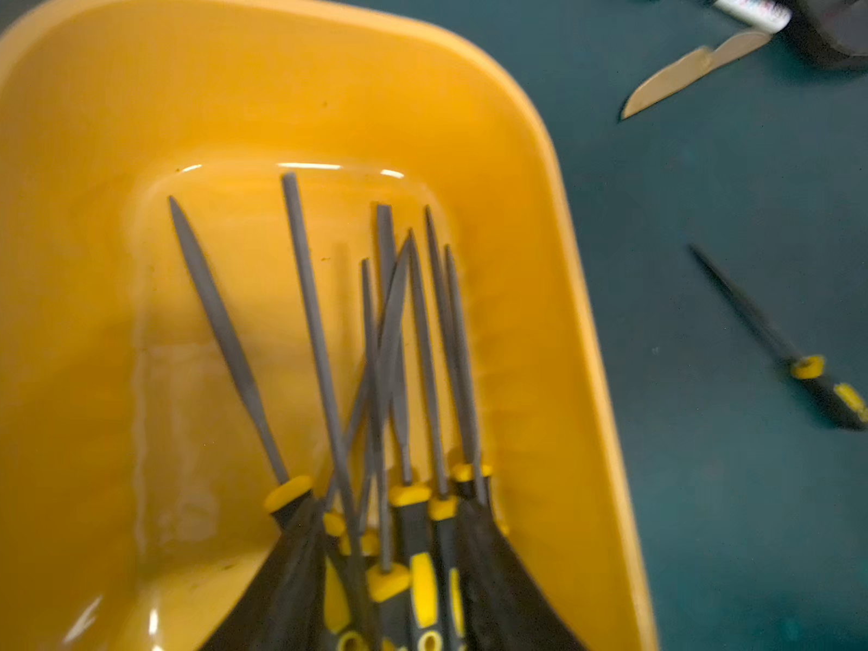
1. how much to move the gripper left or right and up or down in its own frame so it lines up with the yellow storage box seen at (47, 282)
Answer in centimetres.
9.6 centimeters to the left, then 5.1 centimeters up.
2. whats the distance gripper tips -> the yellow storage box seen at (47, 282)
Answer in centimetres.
11.3 centimeters.
